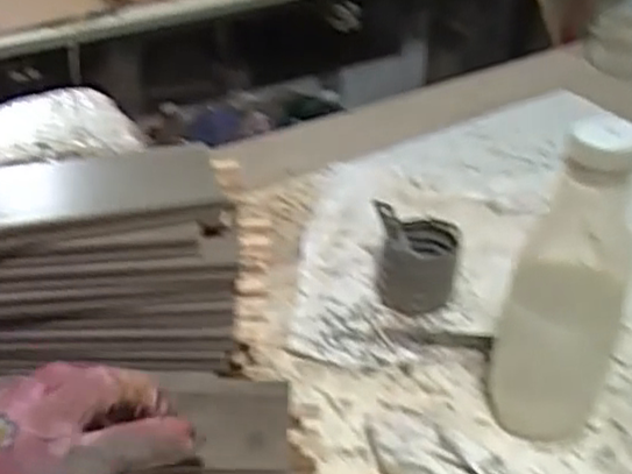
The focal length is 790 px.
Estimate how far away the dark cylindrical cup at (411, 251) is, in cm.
66.3
